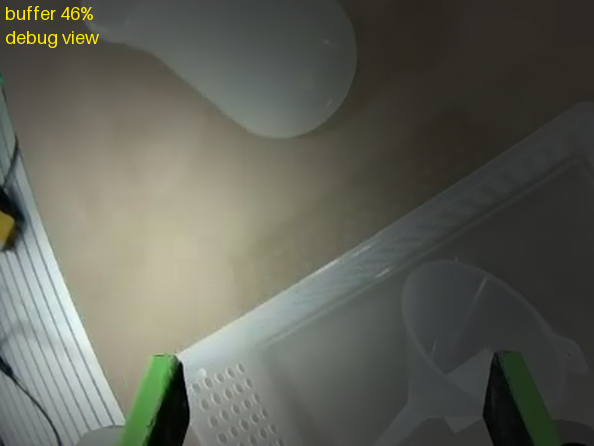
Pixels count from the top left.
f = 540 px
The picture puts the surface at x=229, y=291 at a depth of 0.39 m.
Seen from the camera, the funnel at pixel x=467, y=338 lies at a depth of 0.31 m.
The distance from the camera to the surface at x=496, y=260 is 0.31 m.
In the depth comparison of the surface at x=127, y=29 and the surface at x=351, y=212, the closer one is the surface at x=127, y=29.
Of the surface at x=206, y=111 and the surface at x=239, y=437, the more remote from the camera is the surface at x=206, y=111.
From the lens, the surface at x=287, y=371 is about 0.37 m away.
